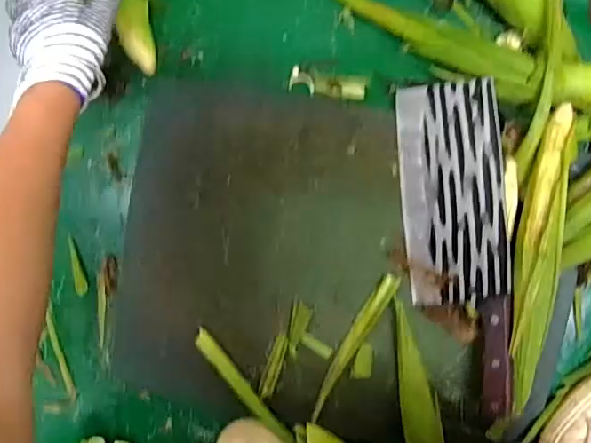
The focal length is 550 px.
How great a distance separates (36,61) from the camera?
35.1 centimetres

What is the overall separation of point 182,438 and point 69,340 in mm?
159

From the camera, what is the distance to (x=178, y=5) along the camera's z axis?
1.701 ft

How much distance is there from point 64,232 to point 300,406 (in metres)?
0.297

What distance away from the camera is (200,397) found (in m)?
0.528

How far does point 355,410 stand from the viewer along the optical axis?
1.615ft

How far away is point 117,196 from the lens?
52.8 centimetres

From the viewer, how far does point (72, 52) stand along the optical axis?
0.353 meters

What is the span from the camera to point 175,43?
1.708ft

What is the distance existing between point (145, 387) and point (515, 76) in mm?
469

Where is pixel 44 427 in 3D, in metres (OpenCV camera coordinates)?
(-0.291, 0.242, 0.558)

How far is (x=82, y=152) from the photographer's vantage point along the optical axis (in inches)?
21.16

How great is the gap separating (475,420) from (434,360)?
0.263ft

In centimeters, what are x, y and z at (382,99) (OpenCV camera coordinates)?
(8.0, -11.2, 49.3)

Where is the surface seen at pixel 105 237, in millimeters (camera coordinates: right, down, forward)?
(-193, 18, 533)

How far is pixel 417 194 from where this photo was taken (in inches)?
18.73
